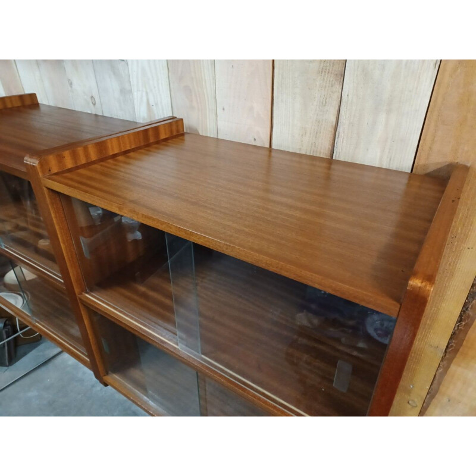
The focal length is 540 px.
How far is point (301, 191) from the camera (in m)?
1.031
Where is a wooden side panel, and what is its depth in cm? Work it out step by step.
Position in the image: (419, 294)
Edge pixels: (378, 414), (463, 166)
Size in pixels = sqrt((463 - 378)**2 + (414 - 166)**2) = 262 px
True size ~ 38.0 cm
Distance = focal length * true size / size in pixels = 540 * 38.0 / 262 = 78.3 cm
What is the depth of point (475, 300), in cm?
108.8
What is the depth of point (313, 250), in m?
0.850
